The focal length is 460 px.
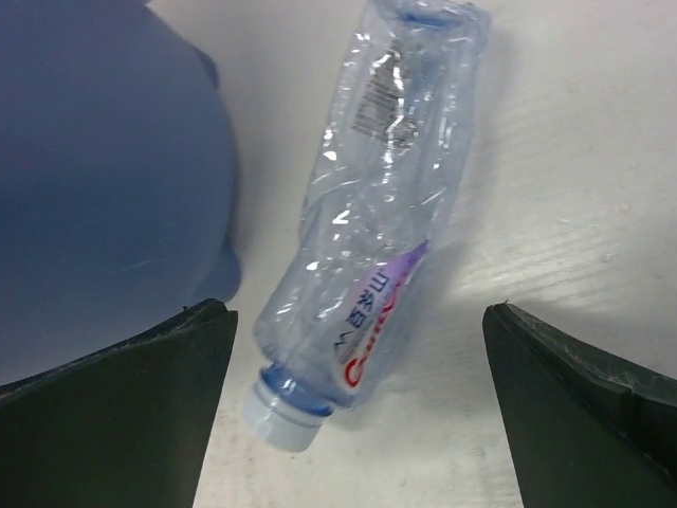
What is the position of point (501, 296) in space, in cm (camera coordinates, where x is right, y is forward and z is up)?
(6.1, 16.8, -1.6)

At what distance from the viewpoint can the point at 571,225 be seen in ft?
0.513

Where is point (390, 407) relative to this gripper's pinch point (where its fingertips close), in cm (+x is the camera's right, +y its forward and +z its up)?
(1.6, 4.0, -4.6)

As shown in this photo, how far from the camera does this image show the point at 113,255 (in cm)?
17.1

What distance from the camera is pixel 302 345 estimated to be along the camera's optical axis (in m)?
0.170

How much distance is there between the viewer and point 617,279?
0.484ft

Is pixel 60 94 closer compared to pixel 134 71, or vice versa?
pixel 60 94

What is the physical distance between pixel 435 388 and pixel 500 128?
0.105 m

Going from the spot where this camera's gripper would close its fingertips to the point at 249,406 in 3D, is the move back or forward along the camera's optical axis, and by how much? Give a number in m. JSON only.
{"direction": "forward", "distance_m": 0.027}

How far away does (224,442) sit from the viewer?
0.238 metres

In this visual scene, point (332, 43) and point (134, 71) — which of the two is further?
point (332, 43)

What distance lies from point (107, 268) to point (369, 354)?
100 mm

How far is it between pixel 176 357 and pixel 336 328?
71 millimetres

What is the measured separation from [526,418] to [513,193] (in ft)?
0.291

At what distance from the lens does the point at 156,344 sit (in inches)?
4.02

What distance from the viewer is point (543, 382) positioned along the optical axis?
9.9cm

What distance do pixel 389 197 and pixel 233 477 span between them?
16.1 cm

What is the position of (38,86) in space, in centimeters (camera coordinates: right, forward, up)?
(-8.9, 14.1, 5.0)

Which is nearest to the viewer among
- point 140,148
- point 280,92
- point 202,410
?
point 202,410

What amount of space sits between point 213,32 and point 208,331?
20.3 cm

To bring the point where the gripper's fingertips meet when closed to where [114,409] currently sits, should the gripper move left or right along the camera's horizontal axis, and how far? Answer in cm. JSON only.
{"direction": "left", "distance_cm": 4.6}

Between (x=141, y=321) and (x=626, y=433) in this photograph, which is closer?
(x=626, y=433)

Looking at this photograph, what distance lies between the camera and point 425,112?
18.9cm

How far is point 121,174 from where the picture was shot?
165 mm

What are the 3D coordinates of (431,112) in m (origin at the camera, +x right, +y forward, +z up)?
(0.039, 0.188, 0.059)

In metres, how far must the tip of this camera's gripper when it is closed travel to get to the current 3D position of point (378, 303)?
0.023

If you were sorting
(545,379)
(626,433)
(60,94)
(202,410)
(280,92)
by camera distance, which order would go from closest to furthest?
(626,433), (545,379), (202,410), (60,94), (280,92)
